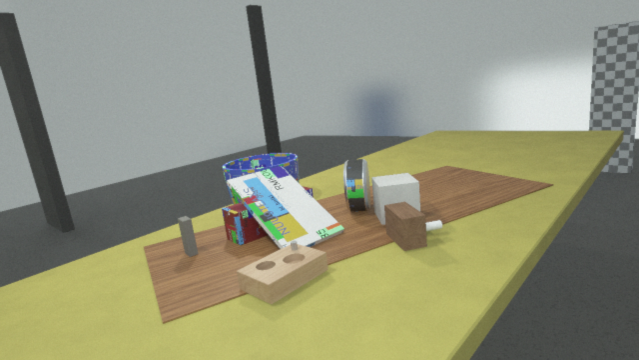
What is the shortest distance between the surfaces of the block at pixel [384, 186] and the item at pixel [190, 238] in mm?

About 266 millimetres

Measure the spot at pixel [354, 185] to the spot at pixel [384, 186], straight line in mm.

About 54 millimetres

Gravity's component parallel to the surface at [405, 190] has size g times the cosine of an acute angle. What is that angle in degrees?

About 0°

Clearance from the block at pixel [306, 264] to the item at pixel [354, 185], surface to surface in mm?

About 146 millimetres

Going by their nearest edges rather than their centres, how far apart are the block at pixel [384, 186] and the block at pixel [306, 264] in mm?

About 146 millimetres

